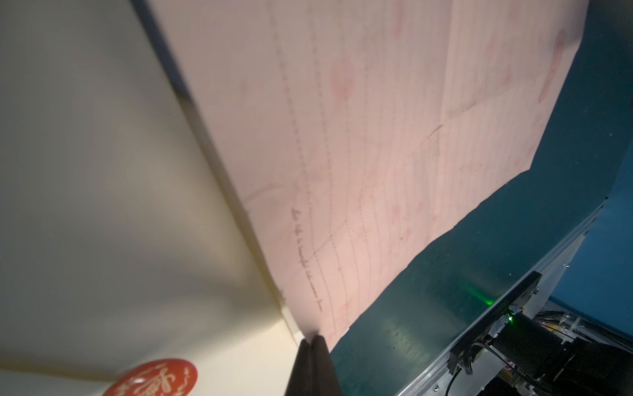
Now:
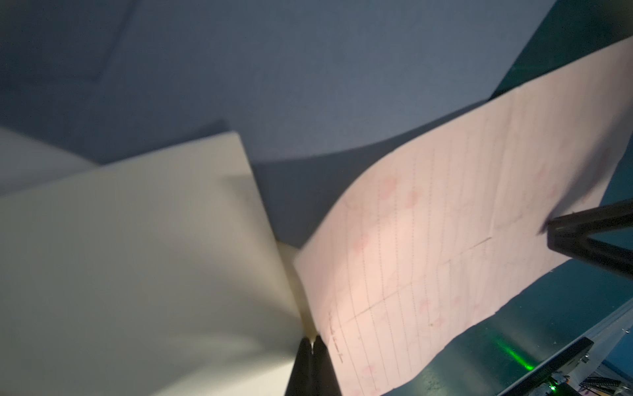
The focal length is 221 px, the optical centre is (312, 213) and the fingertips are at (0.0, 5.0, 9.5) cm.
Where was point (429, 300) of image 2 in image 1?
[399, 206]
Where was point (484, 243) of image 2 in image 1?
[437, 133]
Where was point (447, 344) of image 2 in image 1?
[411, 262]
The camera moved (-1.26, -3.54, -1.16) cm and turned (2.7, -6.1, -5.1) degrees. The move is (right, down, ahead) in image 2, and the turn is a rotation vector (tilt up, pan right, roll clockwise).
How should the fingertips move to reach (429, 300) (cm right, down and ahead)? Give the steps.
Match in image 1: (399, 206)
Lens distortion: small, but non-square pixels can throw off triangulation
Estimated depth ≈ 11.9 cm
Right of the camera ≈ 6.3 cm
Down from the camera ≈ 4.3 cm
From the fingertips = (right, down, depth) - fingertips = (6.3, 4.3, 11.9) - (0.0, 5.0, 9.5) = (6.3, -0.7, 2.4) cm
Between the fingers? no
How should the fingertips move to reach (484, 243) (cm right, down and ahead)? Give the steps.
Match in image 1: (437, 133)
Lens distortion: small, but non-square pixels can throw off triangulation
Estimated depth ≈ 11.5 cm
Right of the camera ≈ 9.0 cm
Down from the camera ≈ 1.4 cm
From the fingertips = (right, down, depth) - fingertips = (9.0, 1.4, 11.5) - (0.0, 5.0, 9.5) = (9.0, -3.6, 2.0) cm
Between the fingers? no
